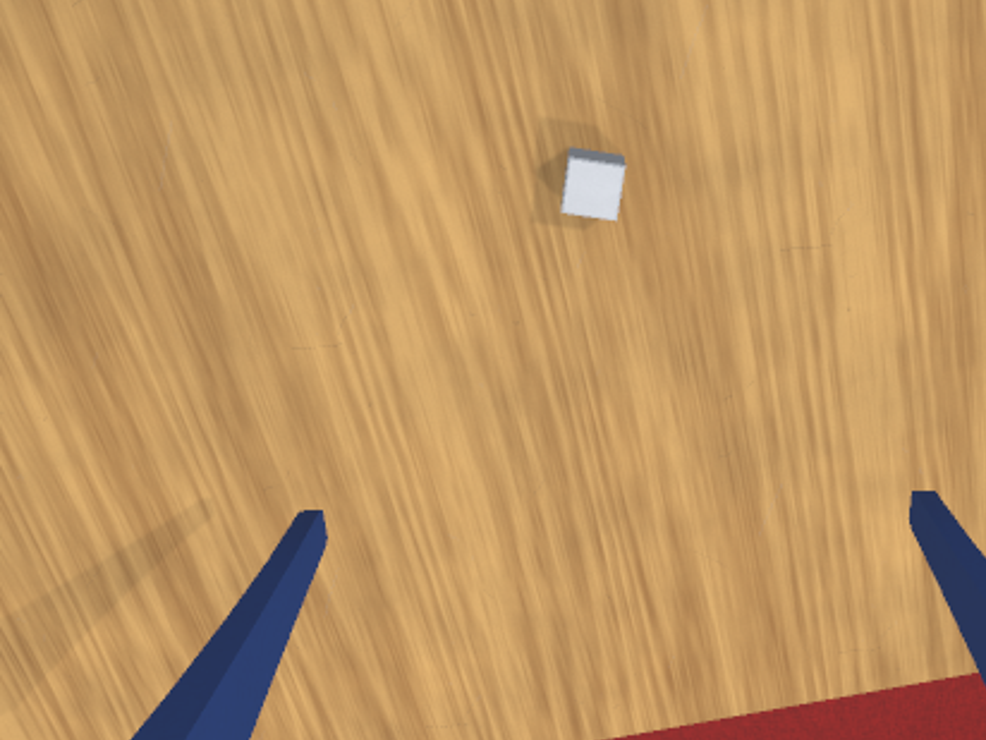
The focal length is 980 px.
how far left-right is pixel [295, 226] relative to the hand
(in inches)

5.6 left

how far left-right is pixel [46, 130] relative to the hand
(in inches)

9.7 left

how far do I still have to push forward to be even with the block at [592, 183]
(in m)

0.283

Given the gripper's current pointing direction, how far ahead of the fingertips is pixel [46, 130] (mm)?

304

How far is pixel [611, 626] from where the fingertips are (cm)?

40.2

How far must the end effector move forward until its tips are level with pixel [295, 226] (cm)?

30.5

